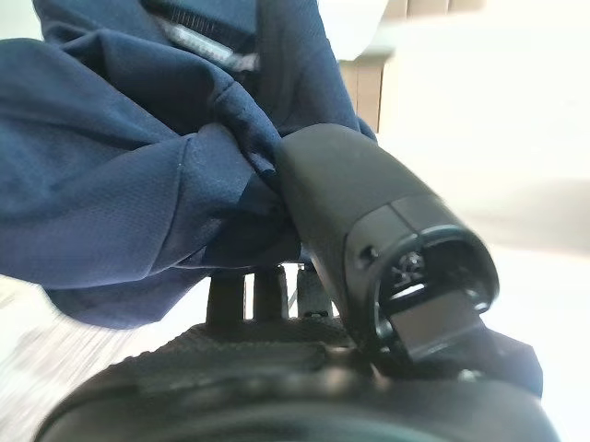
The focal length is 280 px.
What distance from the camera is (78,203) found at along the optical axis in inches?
3.13

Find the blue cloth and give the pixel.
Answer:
[129, 175]

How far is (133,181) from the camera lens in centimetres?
8.0

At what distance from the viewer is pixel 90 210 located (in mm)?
80
